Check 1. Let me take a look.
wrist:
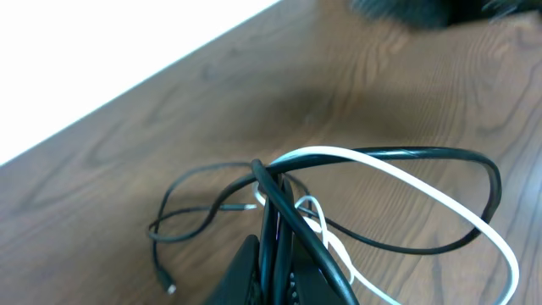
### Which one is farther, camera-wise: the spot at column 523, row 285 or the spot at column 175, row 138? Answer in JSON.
{"estimate": "spot at column 175, row 138"}

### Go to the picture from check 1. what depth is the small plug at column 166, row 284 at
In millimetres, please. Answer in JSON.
{"estimate_mm": 285}

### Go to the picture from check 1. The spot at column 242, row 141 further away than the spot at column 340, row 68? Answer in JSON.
{"estimate": false}

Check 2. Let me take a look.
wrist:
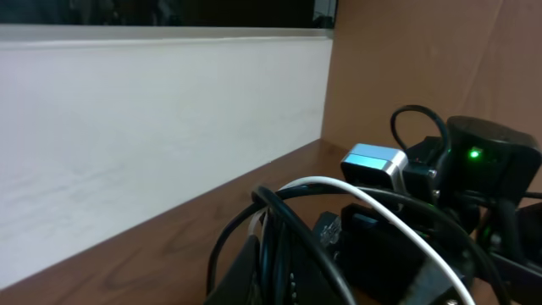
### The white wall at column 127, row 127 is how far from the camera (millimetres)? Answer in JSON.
{"estimate_mm": 491}

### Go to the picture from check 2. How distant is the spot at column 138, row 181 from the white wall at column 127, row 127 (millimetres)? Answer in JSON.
{"estimate_mm": 115}

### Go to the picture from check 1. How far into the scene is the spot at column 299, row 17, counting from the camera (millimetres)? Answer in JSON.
{"estimate_mm": 671}

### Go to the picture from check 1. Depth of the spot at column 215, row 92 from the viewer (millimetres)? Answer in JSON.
{"estimate_mm": 489}

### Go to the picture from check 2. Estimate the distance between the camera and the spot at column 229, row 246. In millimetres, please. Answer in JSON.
{"estimate_mm": 545}

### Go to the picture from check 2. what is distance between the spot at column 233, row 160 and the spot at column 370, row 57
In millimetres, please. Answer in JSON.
{"estimate_mm": 516}

